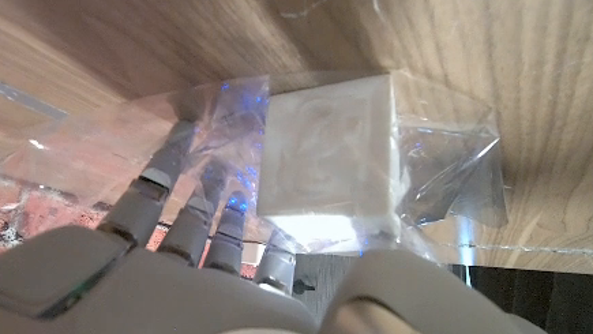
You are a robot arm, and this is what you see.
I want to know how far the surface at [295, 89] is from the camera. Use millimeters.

approximately 100 mm

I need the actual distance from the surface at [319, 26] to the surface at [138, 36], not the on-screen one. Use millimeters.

approximately 51 mm

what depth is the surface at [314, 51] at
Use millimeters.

approximately 88 mm

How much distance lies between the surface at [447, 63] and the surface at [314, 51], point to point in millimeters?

approximately 35 mm

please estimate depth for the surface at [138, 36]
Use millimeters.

approximately 84 mm

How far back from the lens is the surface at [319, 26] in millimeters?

approximately 80 mm

